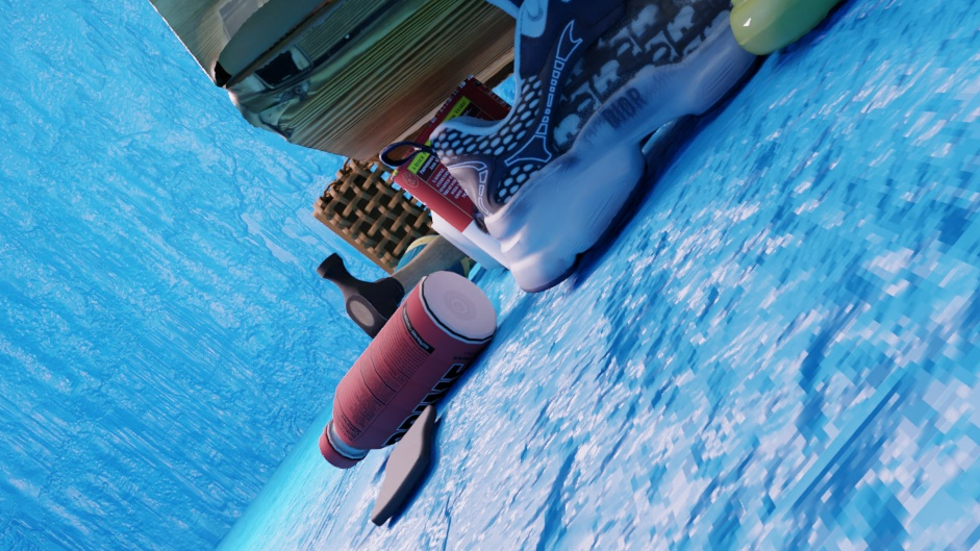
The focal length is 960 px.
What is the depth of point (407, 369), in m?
0.64
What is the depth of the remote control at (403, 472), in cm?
55.4
